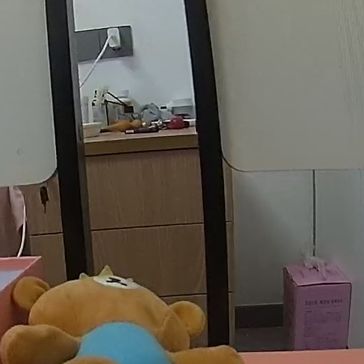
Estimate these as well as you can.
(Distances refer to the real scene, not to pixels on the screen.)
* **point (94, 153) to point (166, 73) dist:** 0.50 m.
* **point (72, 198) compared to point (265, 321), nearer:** Point (72, 198).
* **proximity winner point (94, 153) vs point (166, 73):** Point (94, 153).
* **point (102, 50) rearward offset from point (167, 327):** 1.01 m.
